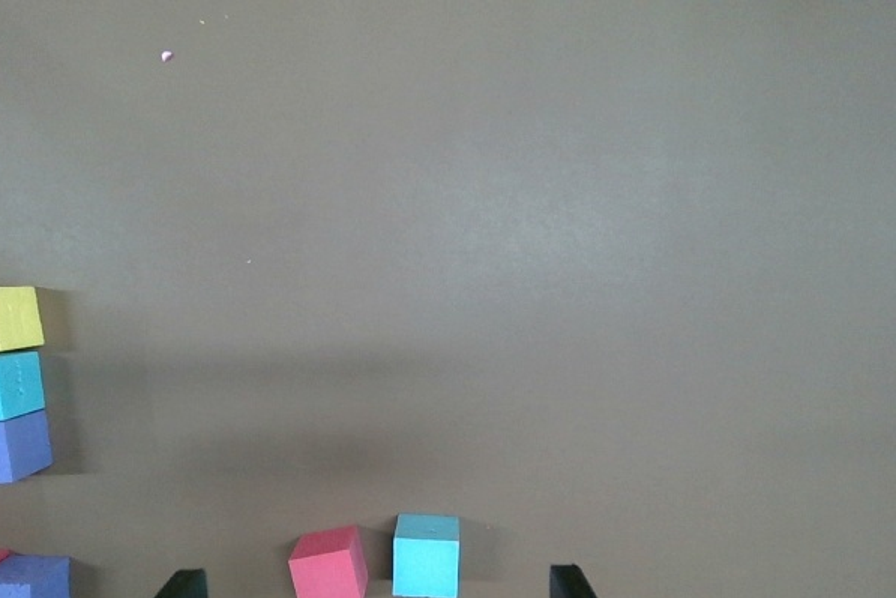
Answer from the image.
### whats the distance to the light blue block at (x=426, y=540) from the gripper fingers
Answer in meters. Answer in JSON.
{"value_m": 0.394}

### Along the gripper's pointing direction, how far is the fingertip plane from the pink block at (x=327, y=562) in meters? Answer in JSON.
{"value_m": 0.365}

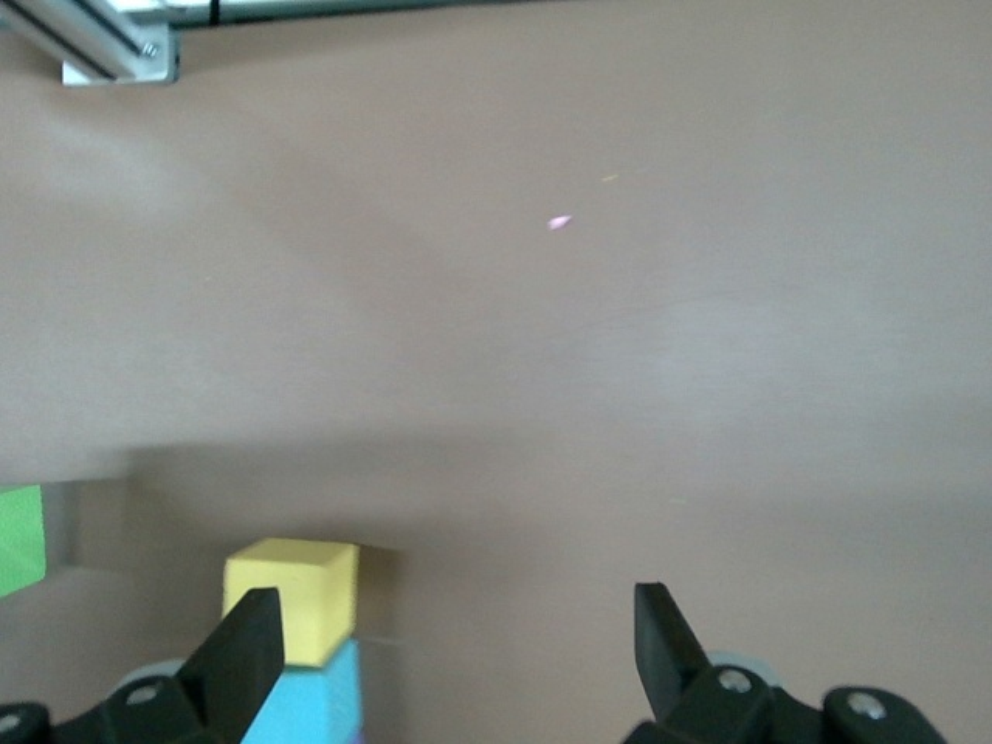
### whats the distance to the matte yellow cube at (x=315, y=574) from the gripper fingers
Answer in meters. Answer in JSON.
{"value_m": 0.221}

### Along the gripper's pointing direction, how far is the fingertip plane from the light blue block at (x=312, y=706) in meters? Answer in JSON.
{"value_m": 0.169}

